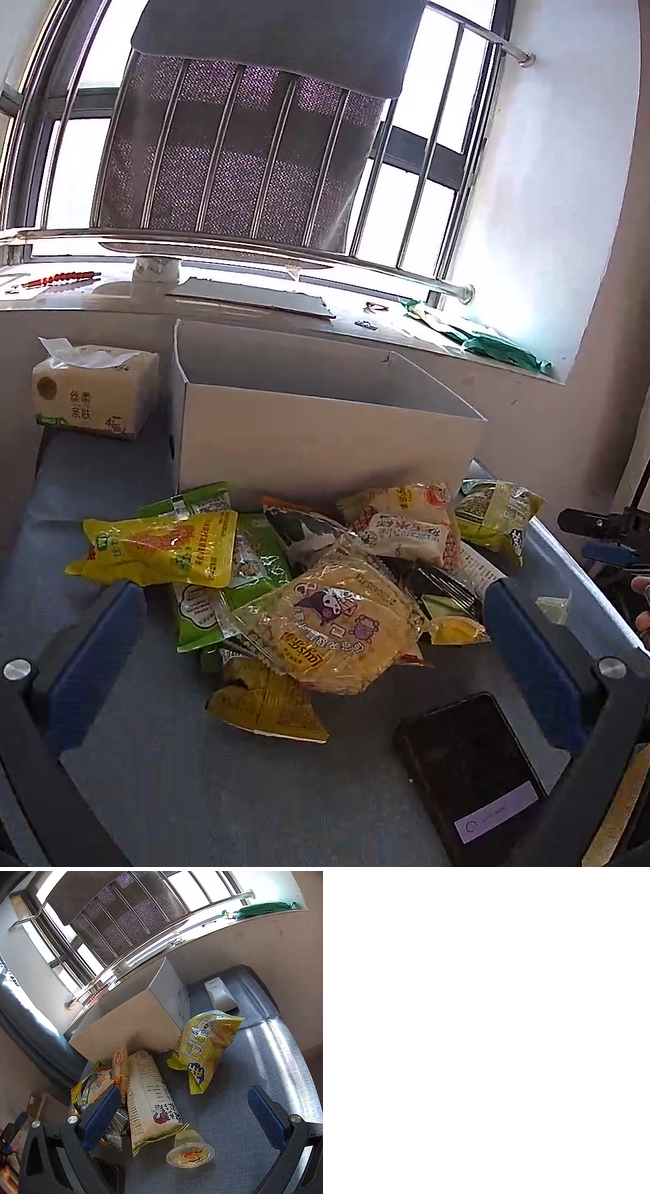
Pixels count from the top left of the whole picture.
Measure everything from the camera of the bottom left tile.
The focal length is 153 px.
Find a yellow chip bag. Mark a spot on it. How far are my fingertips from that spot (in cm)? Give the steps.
Where the fingertips would meet: pixel (184, 1084), depth: about 12.9 cm
Yellow chip bag: pixel (202, 1050), depth: about 17.0 cm
Ahead = object depth - fingertip depth = 17.0 - 12.9 = 4.1 cm
Right of the fingertips: about 2.1 cm
Down from the fingertips: about -2.8 cm
Total distance = sqrt(ahead^2 + right^2 + down^2) = sqrt(4.1^2 + 2.1^2 + (-2.8)^2) = 5.4 cm
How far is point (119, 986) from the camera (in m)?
0.401
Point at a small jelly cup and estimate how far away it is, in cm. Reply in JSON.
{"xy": [189, 1151], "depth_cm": 11.4}
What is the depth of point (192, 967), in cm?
40.3
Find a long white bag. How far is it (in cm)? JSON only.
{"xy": [148, 1095], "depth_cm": 18.3}
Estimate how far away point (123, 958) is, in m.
0.774
